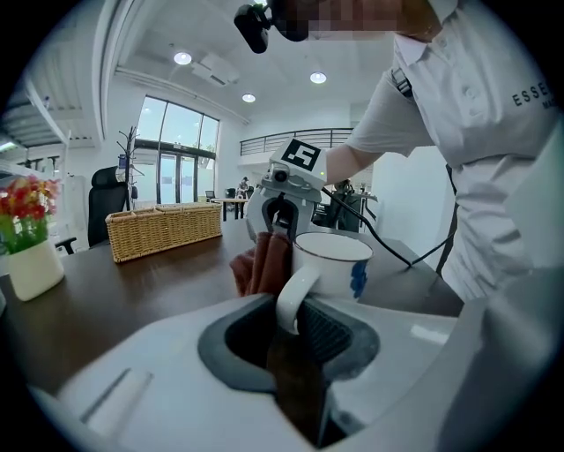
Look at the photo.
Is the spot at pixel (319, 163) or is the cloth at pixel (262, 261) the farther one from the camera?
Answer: the spot at pixel (319, 163)
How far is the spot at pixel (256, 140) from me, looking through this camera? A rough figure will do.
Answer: 17 ft
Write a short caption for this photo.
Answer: Wiping a white mug with grippers
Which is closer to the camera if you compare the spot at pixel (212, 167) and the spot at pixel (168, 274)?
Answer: the spot at pixel (168, 274)
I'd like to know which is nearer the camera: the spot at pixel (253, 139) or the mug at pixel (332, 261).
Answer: the mug at pixel (332, 261)
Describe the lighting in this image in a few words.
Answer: Bright indoor lighting
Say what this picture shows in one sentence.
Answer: A person in a white shirt stands by a dark table where one gripper holds a brown cloth against a white mug and another gripper is at the mug's handle, with a wicker basket and a vase of flowers nearby.
